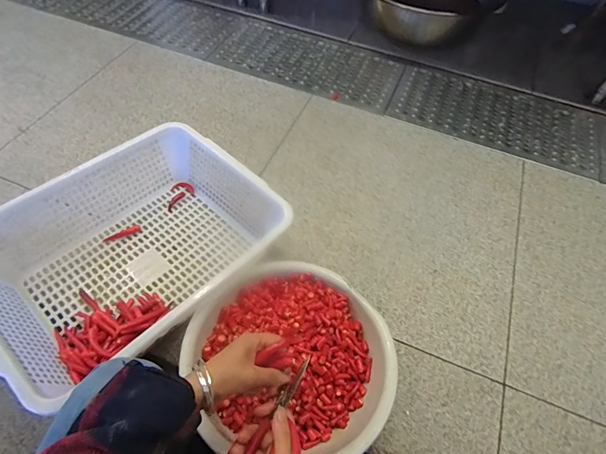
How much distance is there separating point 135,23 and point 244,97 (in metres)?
0.51

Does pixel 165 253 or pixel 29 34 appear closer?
pixel 165 253

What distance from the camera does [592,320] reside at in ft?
2.34

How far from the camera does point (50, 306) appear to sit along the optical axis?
0.64 meters

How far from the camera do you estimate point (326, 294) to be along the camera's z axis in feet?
2.04

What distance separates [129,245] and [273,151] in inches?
15.53

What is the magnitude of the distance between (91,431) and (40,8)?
1.41 metres

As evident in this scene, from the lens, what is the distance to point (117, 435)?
32.7 cm

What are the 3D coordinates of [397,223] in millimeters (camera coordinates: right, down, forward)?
(207, -9, 800)

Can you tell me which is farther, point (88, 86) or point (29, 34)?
point (29, 34)

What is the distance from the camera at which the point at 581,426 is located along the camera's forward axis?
0.61 metres

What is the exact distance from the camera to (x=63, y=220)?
679 mm

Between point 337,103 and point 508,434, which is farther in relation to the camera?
point 337,103

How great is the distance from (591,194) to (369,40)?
0.78 metres

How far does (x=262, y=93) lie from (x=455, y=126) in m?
0.54

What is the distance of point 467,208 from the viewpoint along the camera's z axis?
840 mm

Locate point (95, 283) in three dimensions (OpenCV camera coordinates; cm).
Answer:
(-38.4, 10.4, 67.2)

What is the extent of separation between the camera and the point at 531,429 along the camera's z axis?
23.66 inches

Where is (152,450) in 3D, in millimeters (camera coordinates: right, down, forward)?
(-139, 207, 336)

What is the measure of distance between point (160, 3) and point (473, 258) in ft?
4.17

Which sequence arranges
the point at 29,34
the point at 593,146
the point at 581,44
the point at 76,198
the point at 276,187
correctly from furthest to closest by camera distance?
1. the point at 581,44
2. the point at 29,34
3. the point at 593,146
4. the point at 276,187
5. the point at 76,198

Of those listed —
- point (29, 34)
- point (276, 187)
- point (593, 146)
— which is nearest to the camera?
point (276, 187)

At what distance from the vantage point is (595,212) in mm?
847
